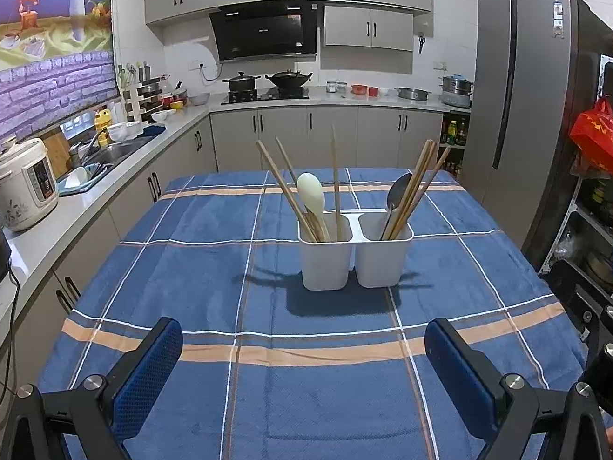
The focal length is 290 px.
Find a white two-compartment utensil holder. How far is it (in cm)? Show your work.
Position in the image: (380, 261)
Endpoints: (300, 252), (409, 246)
Size in pixels = √((409 - 300)² + (252 - 246)²) = 109 px
Real size ≈ 14.6 cm
Distance from the camera = focal length · real size / size in pixels = 290 · 14.6 / 109 = 38.8 cm
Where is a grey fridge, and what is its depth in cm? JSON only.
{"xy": [524, 192], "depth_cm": 130.1}
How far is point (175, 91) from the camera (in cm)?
220.5
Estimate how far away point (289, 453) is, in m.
0.227
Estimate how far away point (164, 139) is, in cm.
132.3
